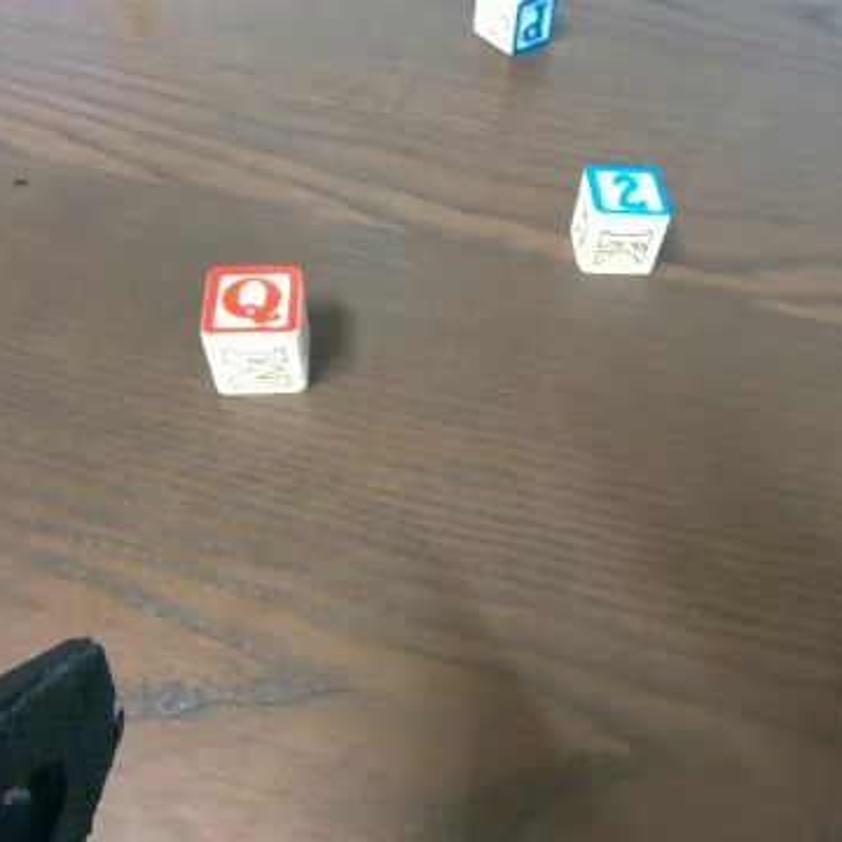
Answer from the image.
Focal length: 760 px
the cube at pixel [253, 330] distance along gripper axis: 6 in
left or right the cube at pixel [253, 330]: left
